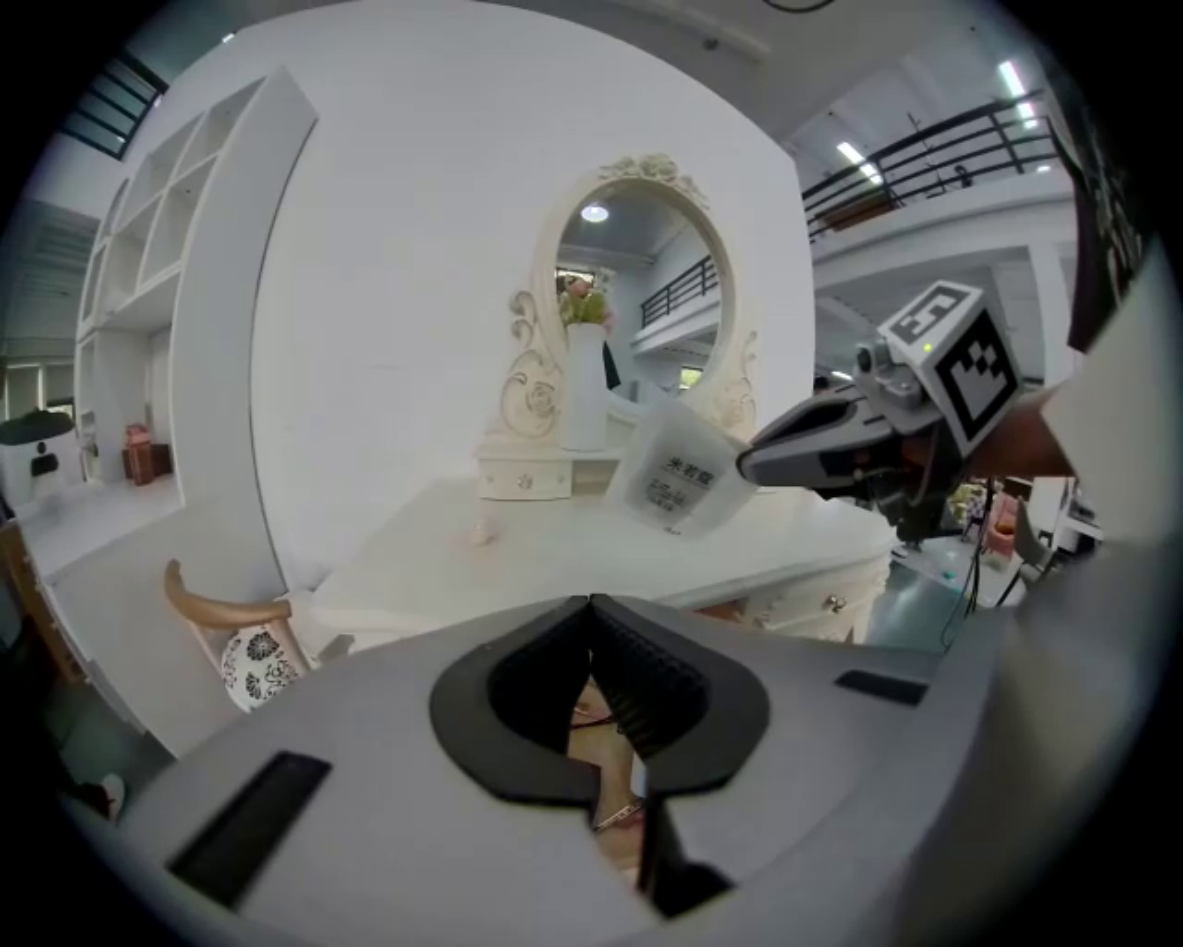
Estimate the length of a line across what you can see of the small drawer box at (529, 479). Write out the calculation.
Real span ≈ 16.9 cm
Endpoints: (479, 479), (572, 479)
Span in the image = 572 - 479 = 93 px
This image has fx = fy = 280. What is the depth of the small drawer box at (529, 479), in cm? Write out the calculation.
Depth = focal length * real span / span in the image = 280 * 16.9 / 93 = 50.9 cm
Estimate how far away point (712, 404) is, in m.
0.671
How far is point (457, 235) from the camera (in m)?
0.481
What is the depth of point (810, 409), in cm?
17.6
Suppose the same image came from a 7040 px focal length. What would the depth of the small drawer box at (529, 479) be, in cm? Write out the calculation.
Depth = focal length * real span / span in the image = 7040 * 16.9 / 93 = 1279.3 cm
